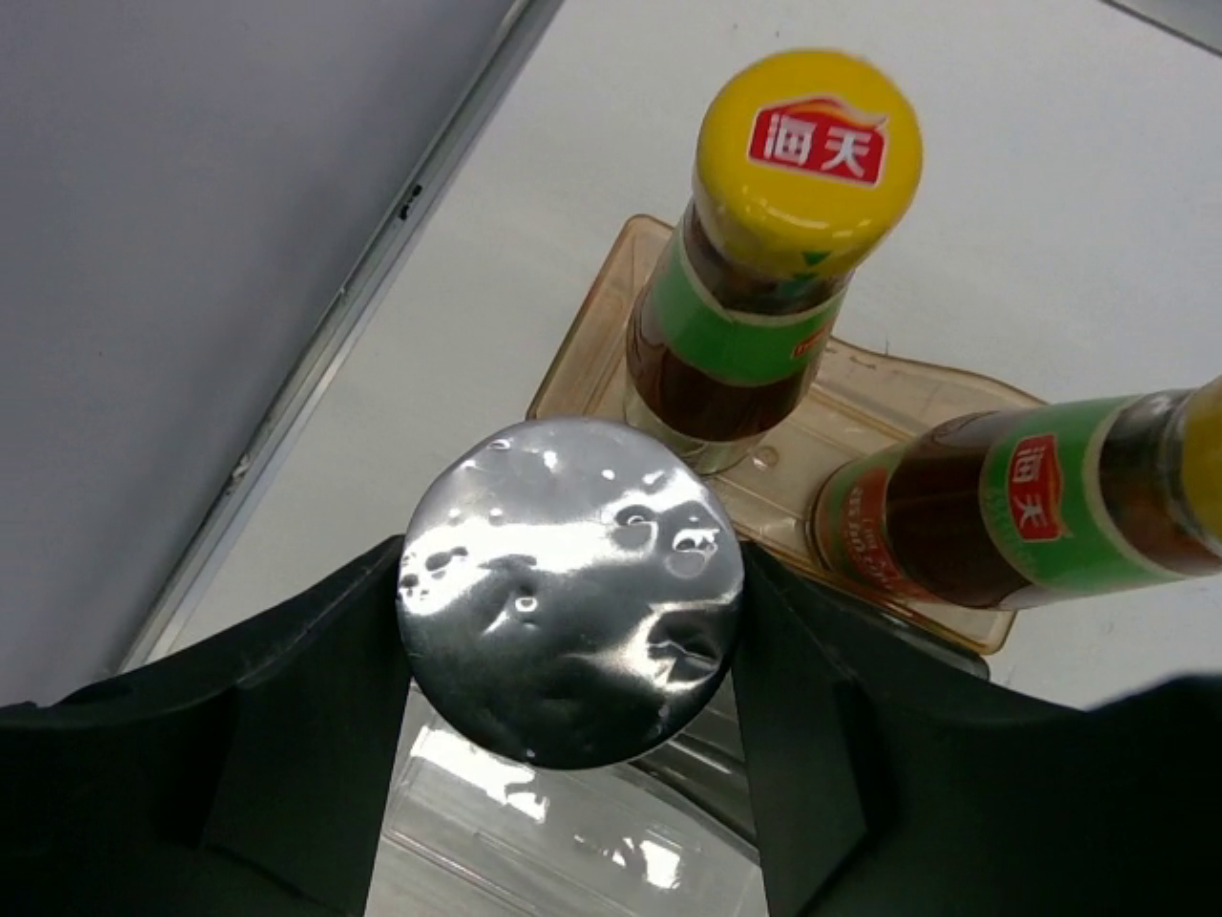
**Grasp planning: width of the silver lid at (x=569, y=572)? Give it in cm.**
Just about 5.7 cm.

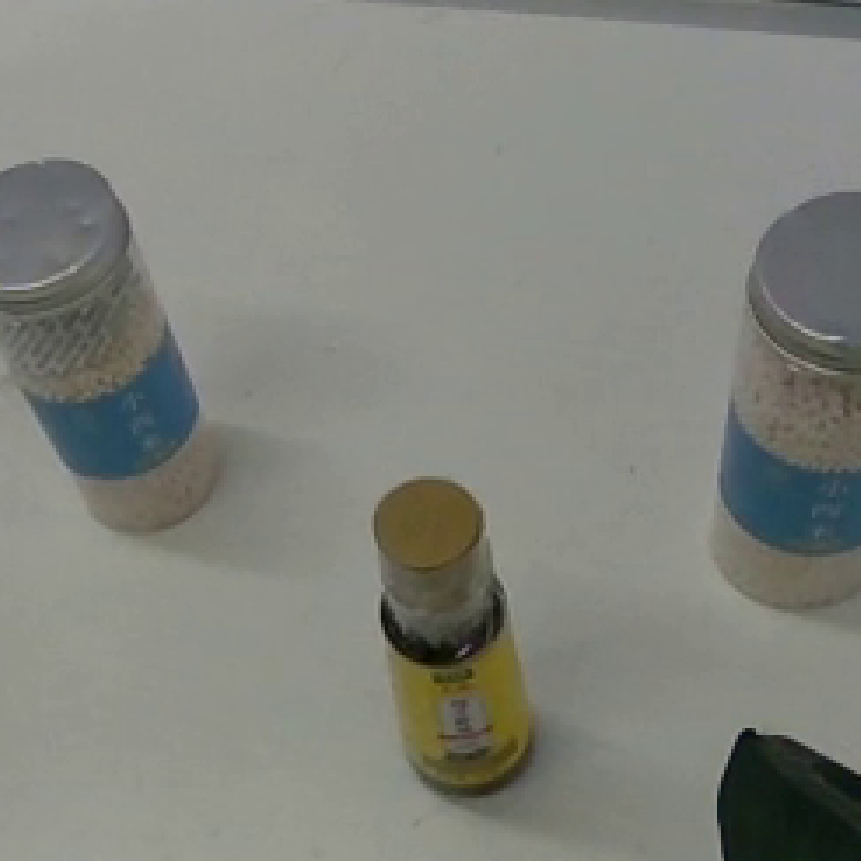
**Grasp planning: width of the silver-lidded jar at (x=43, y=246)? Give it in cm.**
Just about 5.5 cm.

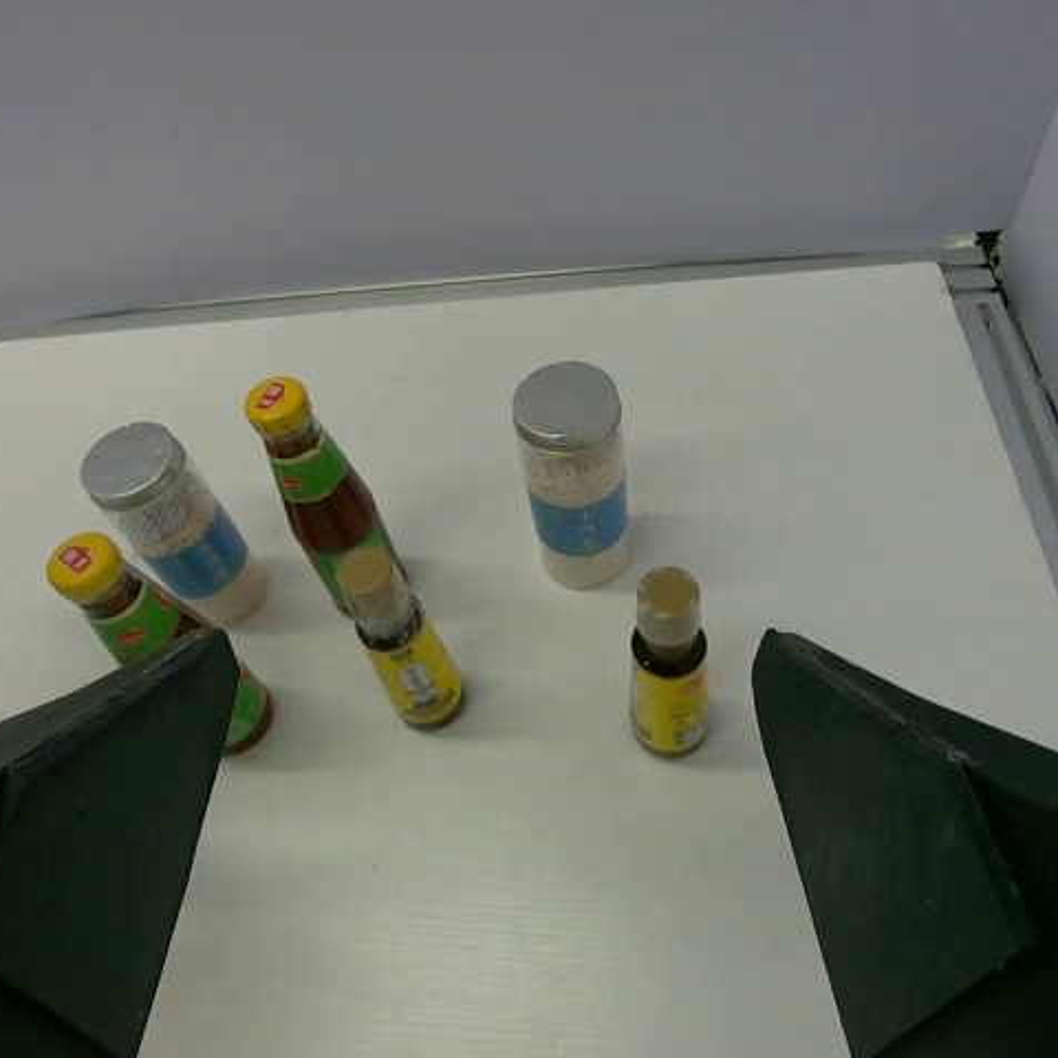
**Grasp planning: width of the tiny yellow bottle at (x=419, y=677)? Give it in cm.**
Just about 3.4 cm.

